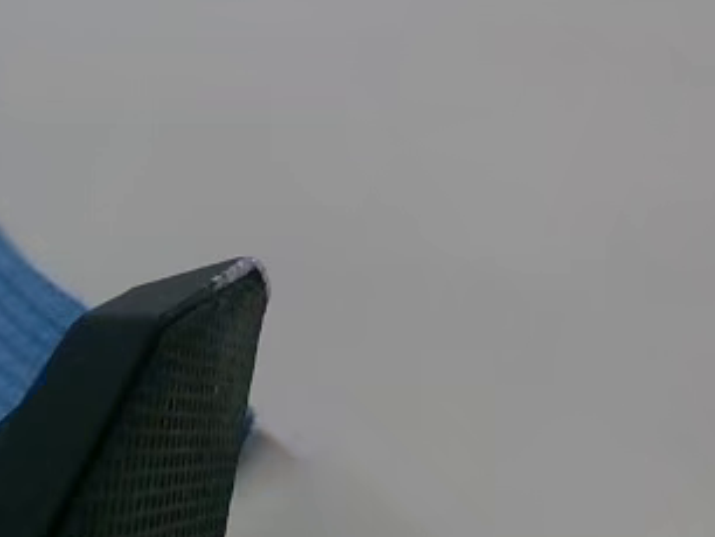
Looking at the spot at (38, 433) and the spot at (269, 456), the one further back is the spot at (269, 456).
The camera sees the spot at (206, 461) at a depth of 3.5 inches.
The estimated depth of the spot at (59, 257) from the camera is 7.4 inches.
Measured in 3D, the distance from the spot at (59, 257) to the spot at (269, 456) is 2.7 inches.
Relative to the camera, the spot at (15, 157) sits at a depth of 8.3 inches.
